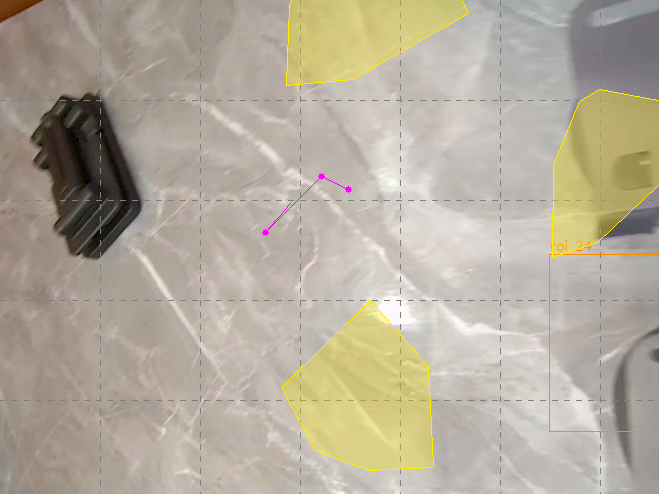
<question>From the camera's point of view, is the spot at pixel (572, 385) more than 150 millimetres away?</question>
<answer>Yes</answer>
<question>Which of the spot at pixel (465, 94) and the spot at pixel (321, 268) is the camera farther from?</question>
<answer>The spot at pixel (321, 268)</answer>
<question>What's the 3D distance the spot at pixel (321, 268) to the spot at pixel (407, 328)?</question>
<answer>69 millimetres</answer>
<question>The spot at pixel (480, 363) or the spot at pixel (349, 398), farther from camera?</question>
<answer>The spot at pixel (349, 398)</answer>
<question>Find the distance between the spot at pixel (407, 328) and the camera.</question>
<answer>301 millimetres</answer>
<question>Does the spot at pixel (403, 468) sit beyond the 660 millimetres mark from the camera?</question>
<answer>No</answer>
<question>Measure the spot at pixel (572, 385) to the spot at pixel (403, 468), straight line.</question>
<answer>105 millimetres</answer>
